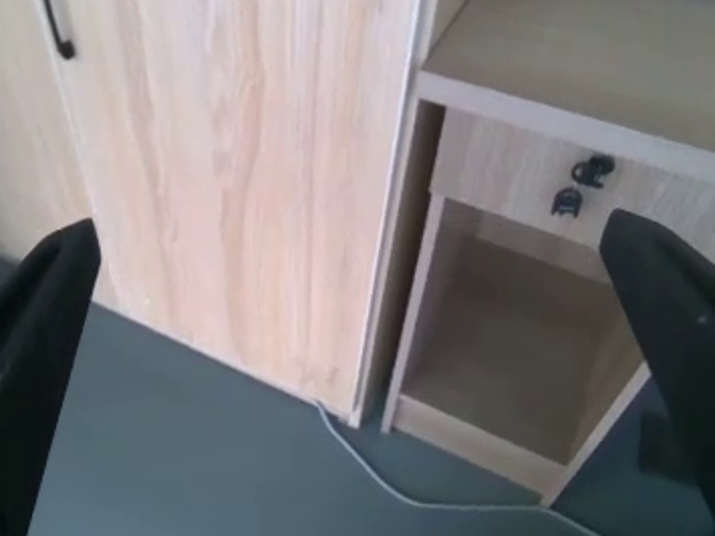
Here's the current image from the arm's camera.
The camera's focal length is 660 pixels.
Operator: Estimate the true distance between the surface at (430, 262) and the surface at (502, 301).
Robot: roughly 356 mm
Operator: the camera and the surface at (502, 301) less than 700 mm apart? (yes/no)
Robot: no
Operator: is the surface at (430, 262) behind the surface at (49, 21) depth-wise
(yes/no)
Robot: yes
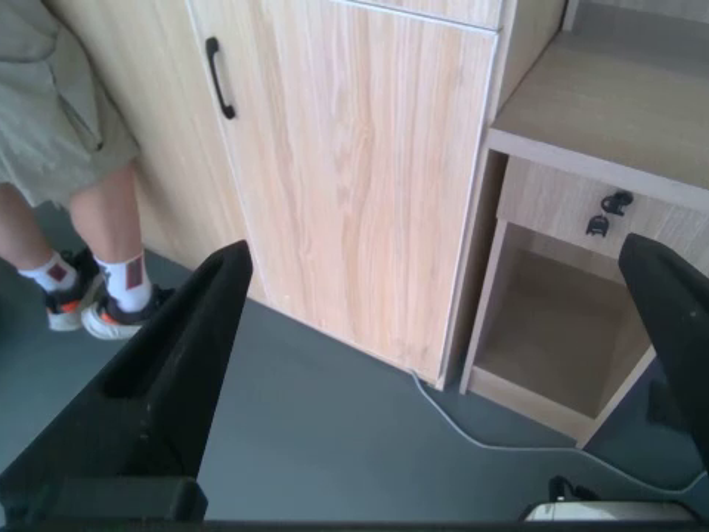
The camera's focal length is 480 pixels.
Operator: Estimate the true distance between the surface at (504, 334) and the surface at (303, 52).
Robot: roughly 659 mm
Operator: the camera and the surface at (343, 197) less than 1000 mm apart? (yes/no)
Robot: yes
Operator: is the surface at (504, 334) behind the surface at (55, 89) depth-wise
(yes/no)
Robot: yes
